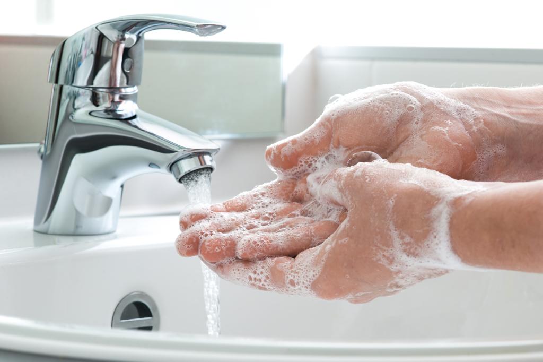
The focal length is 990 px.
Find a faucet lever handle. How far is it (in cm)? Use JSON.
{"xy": [115, 50], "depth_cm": 61.7}
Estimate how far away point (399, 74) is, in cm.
79.6
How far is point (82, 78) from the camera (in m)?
0.625
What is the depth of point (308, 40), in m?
0.868
